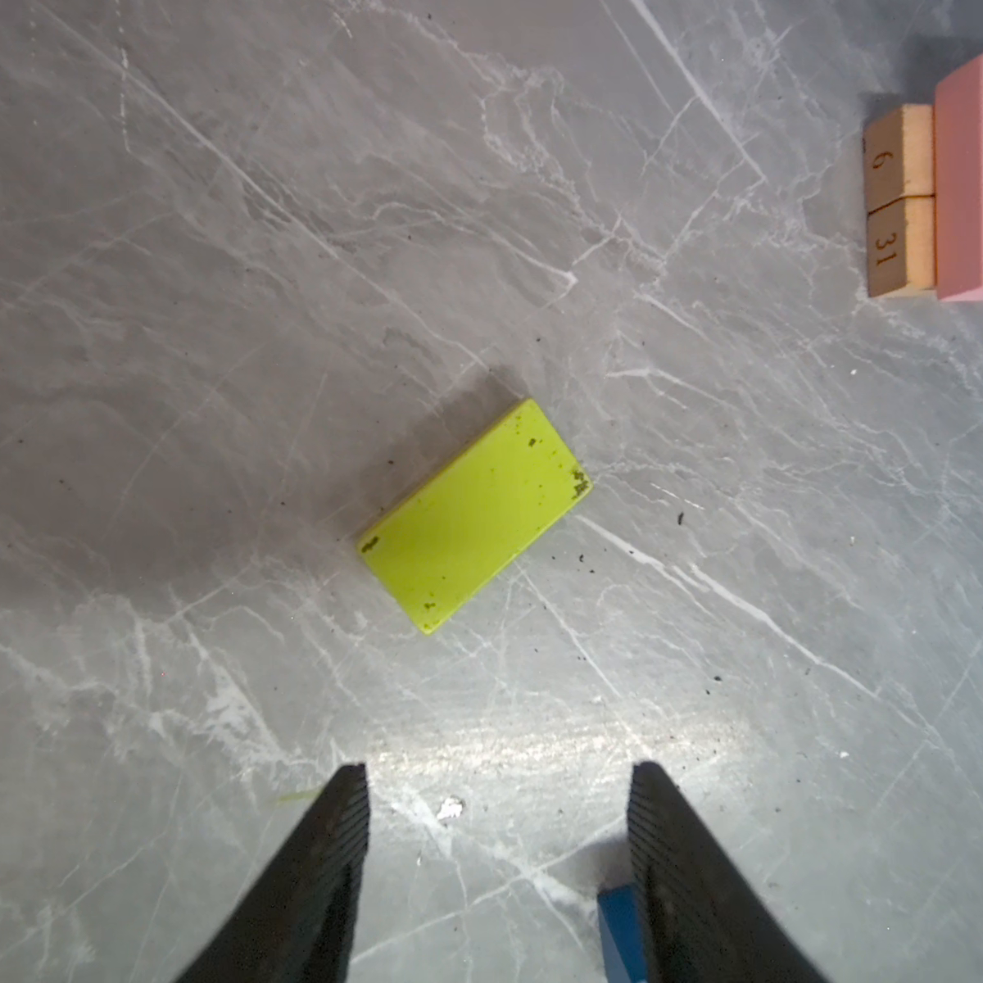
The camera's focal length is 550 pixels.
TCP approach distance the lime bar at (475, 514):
0.068 m
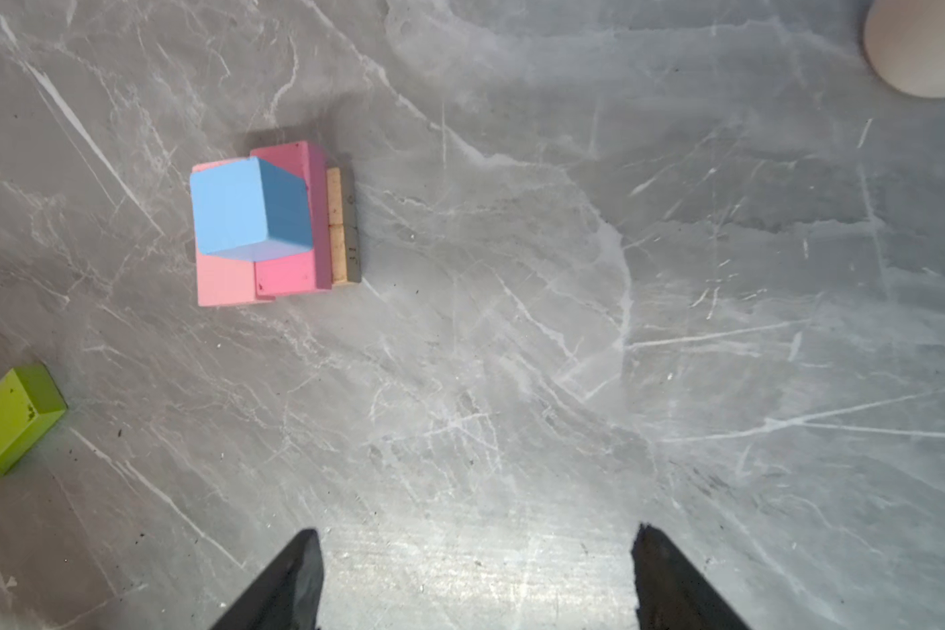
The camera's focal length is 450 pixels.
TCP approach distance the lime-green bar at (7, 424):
0.126 m
